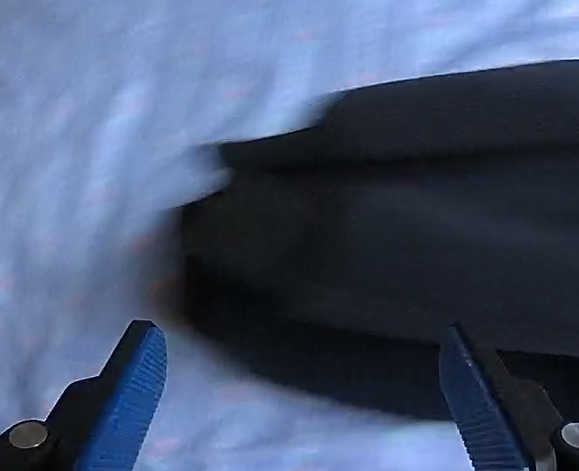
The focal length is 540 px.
Prompt: What's the distance from my viewpoint to the spot at (86, 195)? (Unit: cm) Roughly is fine.
Response: 45

Prompt: Given 40 centimeters, is the spot at (51, 92) nearer the camera than that?
Response: nope

Prompt: what is distance of the spot at (22, 75) to the camera
(Unit: cm) Roughly is fine.
Response: 57

Prompt: How much distance separates the camera from the spot at (466, 253)? (Unit: cm) Roughly is fine.
Response: 27

Prompt: Tell me the distance between the camera and the spot at (371, 423). (Unit: cm) Roughly is fine.
Response: 30

